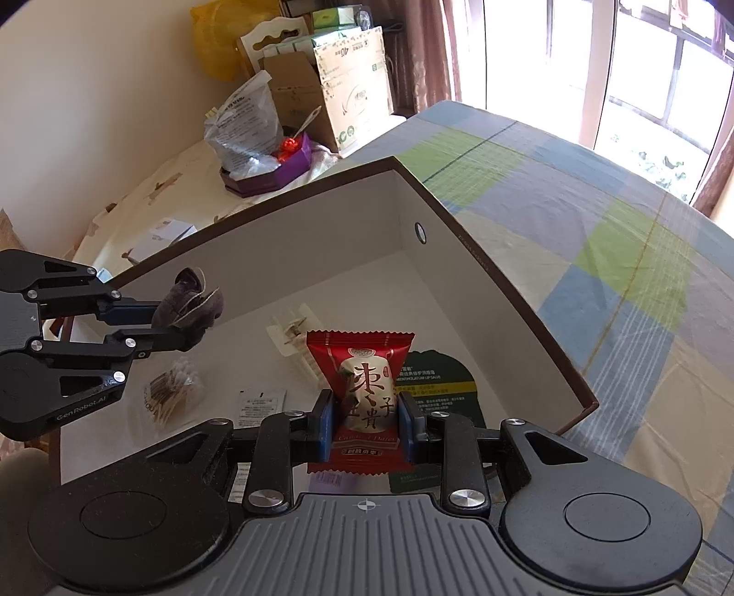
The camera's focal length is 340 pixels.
the spot at <467, 143> vs the spot at <319, 52>, which is further away
The farther one is the spot at <319, 52>.

the spot at <166, 224> vs the spot at <171, 375>, which is further away
The farther one is the spot at <166, 224>.

the spot at <167, 160> vs the spot at <225, 278>, which is further away
The farther one is the spot at <167, 160>.

Any idea how far the spot at <430, 251> is from the spot at <171, 375>?
The distance is about 261 mm.

Camera-to-spot at <430, 251> range?
The spot at <430, 251> sits about 289 mm away.

